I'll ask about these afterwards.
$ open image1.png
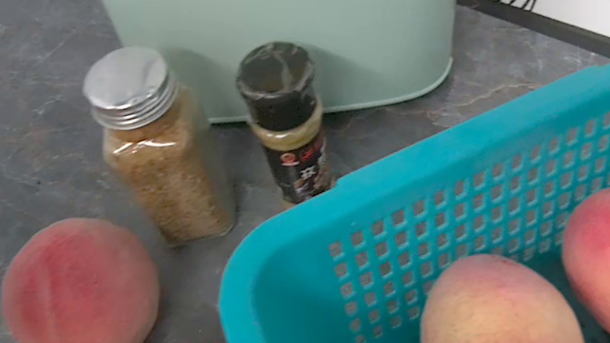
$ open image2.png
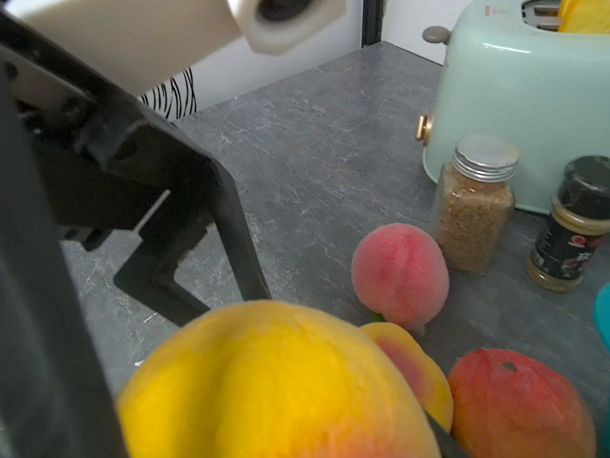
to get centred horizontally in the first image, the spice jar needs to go right.
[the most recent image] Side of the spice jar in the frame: right.
